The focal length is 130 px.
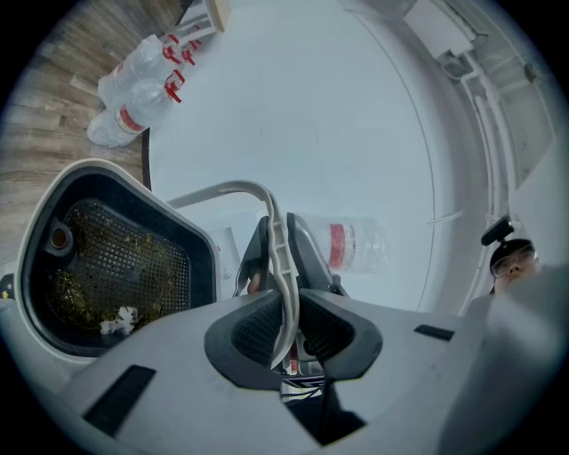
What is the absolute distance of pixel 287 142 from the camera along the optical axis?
637 millimetres

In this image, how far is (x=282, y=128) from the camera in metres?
0.626

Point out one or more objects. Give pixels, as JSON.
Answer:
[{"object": "thin pale handle", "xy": [226, 187]}, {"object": "mesh basket", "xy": [124, 258]}]

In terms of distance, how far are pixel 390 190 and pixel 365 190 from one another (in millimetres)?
189

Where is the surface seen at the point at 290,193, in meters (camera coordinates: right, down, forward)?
(0.025, -0.171, 0.669)

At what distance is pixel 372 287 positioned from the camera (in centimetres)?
58.1

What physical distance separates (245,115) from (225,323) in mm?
884

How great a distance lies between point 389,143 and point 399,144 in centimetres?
9.7

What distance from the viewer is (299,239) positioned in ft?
0.407

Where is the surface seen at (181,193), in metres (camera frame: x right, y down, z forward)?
(-0.597, -0.194, 0.651)

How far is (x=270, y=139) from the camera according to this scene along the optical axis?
63.3 centimetres

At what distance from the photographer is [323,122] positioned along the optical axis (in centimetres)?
62.6

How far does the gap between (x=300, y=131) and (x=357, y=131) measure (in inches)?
13.88

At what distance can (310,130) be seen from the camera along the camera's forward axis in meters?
0.631

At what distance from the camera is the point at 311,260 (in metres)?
0.124
